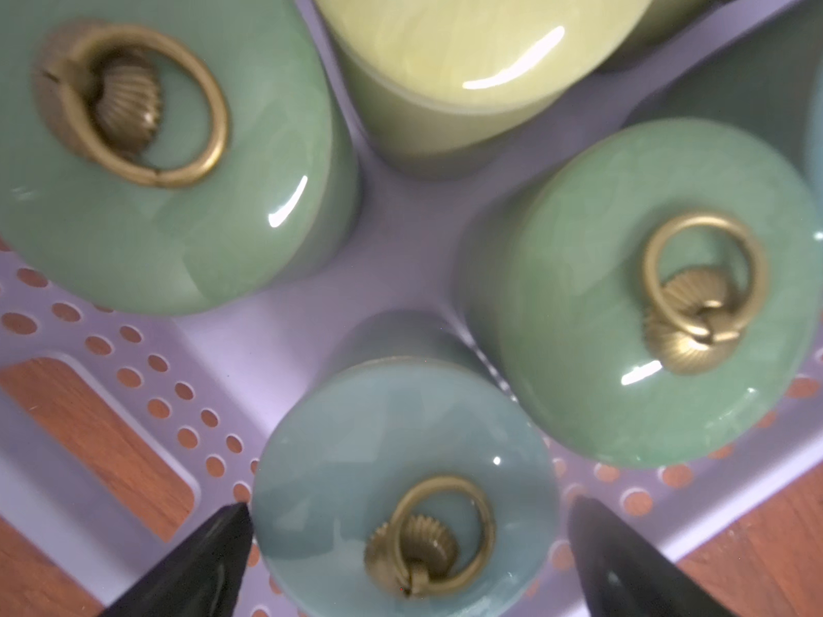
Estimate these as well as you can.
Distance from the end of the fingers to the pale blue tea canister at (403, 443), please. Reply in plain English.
The pale blue tea canister at (403, 443) lies roughly 1in from the fingertips.
